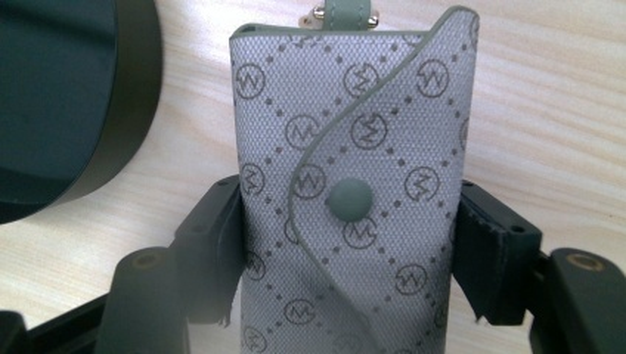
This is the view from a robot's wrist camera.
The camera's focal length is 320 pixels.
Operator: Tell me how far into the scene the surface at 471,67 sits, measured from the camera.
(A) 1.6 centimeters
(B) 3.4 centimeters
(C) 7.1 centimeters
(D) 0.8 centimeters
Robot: C
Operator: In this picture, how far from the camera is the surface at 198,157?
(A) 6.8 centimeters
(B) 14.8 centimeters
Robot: B
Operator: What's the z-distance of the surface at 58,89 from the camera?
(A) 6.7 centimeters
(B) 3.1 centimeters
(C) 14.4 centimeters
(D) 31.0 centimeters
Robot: C
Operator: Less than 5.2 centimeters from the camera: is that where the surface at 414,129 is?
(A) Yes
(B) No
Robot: B
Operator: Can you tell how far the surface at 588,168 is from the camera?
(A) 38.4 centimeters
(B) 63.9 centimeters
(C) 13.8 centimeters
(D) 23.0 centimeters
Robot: C
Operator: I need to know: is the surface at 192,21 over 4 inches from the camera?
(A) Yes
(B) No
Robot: A
